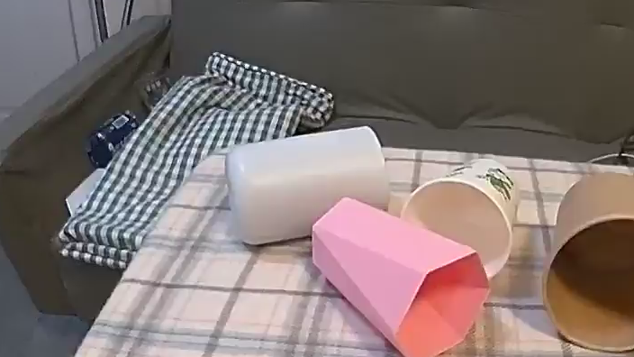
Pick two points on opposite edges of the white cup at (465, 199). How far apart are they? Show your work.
Physical size ~ 5.5 cm
Endpoints: (435, 179), (513, 231)
Size in pixels = sqrt((513 - 435)**2 + (231 - 179)**2) = 94 px
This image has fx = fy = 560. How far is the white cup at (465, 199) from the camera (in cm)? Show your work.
Depth = focal length * physical size / size in pixels = 560 * 5.5 / 94 = 32.8 cm
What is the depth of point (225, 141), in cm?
83.7
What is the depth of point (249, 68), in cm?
101.5
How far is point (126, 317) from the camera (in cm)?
31.3
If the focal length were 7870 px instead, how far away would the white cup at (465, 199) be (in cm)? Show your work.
Depth = focal length * physical size / size in pixels = 7870 * 5.5 / 94 = 460.5 cm
